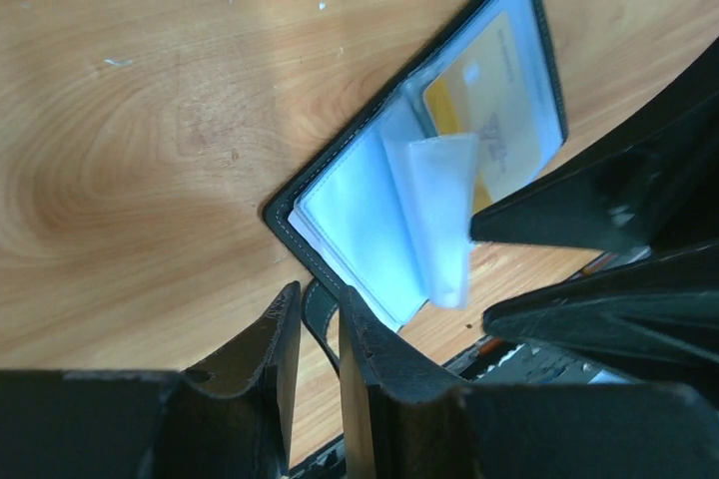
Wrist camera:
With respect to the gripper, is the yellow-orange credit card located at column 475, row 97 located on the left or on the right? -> right
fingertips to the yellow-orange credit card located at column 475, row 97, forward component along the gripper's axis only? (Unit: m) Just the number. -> 0.083
